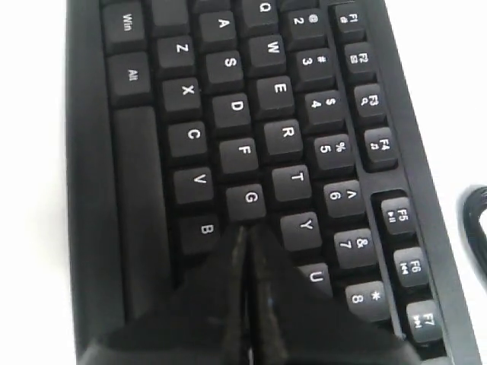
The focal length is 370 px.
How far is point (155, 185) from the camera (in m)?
0.145
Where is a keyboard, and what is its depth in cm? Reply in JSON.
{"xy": [218, 113], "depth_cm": 15.1}
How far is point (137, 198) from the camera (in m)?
0.144
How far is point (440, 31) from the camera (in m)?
0.192
